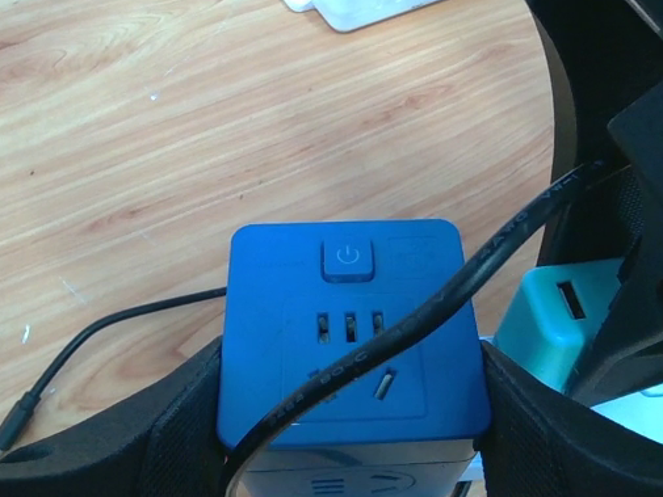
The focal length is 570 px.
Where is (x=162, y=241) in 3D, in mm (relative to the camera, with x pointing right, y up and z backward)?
(-70, 2, -241)

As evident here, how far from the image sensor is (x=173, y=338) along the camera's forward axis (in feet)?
0.72

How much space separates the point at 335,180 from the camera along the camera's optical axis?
0.857 feet

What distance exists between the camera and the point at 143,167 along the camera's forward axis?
26.0 centimetres

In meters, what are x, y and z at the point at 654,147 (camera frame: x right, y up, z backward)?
(0.041, 0.013, -0.071)

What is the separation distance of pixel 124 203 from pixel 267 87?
9.2cm

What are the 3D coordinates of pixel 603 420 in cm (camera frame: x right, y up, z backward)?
(4.5, -2.8, -8.9)

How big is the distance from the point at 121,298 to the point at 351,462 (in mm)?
139

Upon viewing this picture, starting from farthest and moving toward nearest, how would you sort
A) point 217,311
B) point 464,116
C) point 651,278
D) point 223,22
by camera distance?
point 223,22, point 464,116, point 217,311, point 651,278

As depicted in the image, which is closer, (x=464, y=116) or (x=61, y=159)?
(x=61, y=159)

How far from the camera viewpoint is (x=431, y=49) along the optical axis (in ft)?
1.01

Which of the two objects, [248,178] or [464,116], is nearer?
[248,178]

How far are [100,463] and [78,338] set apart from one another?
0.524 feet

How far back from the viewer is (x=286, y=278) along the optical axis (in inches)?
5.42

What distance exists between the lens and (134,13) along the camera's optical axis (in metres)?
0.31

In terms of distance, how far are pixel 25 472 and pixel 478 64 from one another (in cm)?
29.4

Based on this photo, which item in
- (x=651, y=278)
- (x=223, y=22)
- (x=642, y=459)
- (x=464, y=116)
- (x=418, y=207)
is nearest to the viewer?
(x=642, y=459)

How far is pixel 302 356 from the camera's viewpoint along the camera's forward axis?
12.6cm

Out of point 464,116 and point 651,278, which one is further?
point 464,116

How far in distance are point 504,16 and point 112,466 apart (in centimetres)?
32.6

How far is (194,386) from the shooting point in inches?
4.28

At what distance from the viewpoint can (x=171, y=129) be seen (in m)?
0.27

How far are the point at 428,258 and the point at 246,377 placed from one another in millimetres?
53
